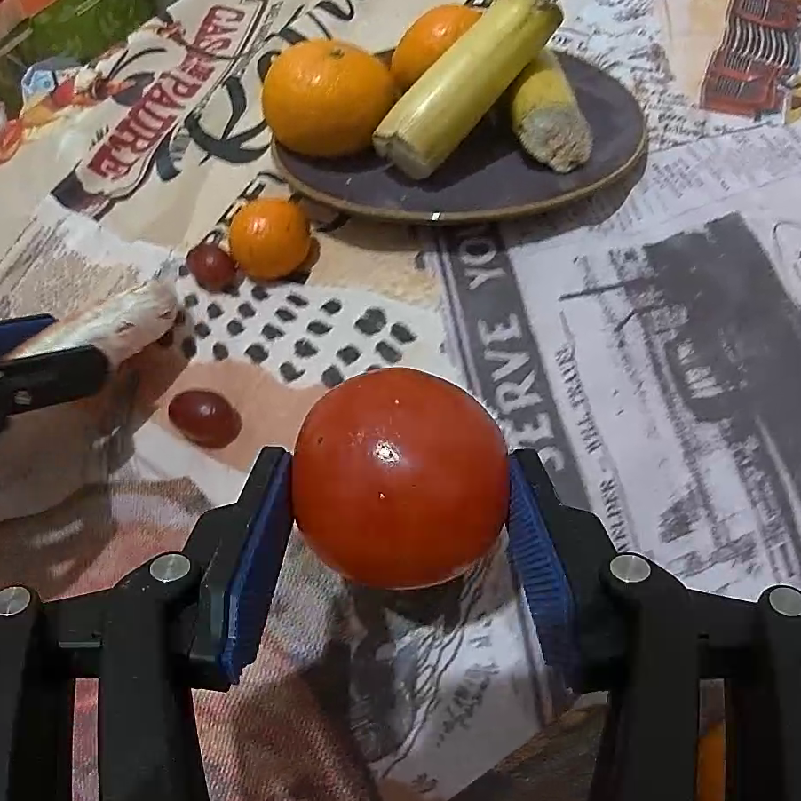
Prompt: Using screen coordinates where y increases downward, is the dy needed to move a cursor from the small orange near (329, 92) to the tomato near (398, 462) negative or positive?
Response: positive

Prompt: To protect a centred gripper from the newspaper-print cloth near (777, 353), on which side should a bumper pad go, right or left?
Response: right

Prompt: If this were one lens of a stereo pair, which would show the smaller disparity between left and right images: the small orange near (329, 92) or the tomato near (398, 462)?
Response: the small orange

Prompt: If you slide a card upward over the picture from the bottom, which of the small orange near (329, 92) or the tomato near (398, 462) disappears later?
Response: the small orange

